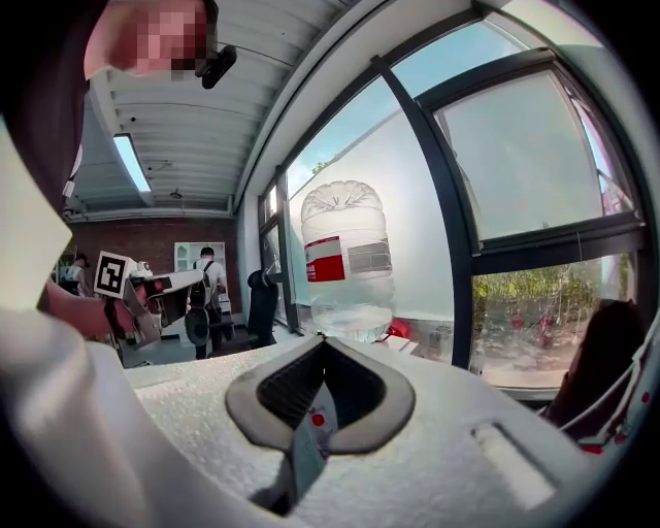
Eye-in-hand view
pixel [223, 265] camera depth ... 10 ft
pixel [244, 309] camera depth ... 10 ft
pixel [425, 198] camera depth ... 2 ft
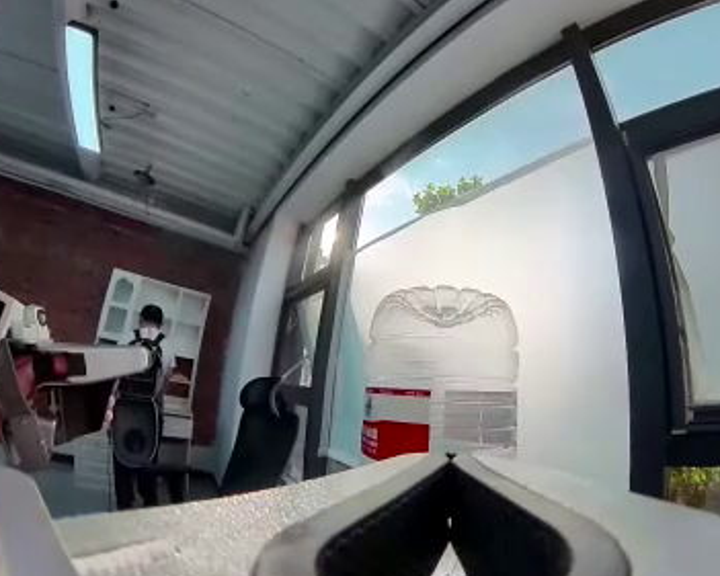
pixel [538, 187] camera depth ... 3 ft
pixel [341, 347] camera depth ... 6 ft
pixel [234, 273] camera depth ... 12 ft
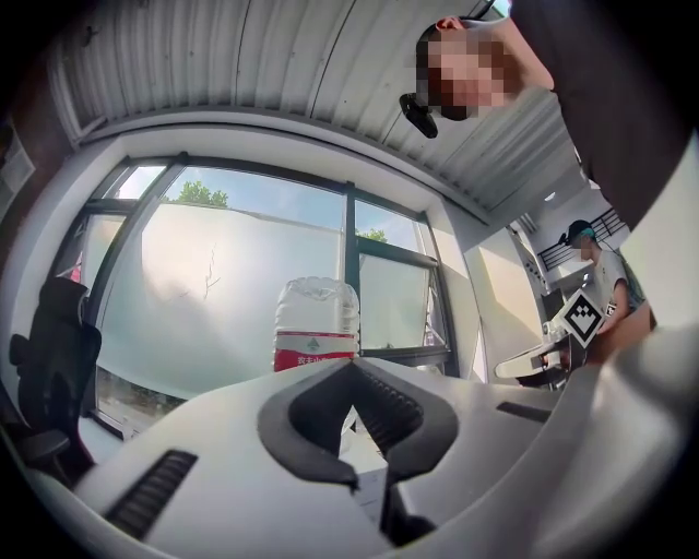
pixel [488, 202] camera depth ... 6 ft
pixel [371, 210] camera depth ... 5 ft
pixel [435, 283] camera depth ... 5 ft
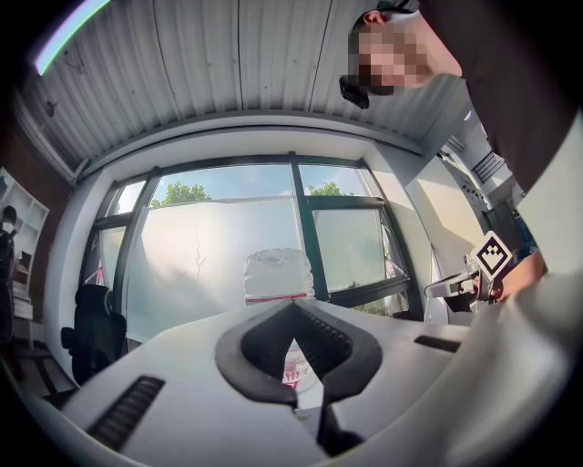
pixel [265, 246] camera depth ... 3 ft
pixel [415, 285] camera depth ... 3 ft
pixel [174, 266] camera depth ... 3 ft
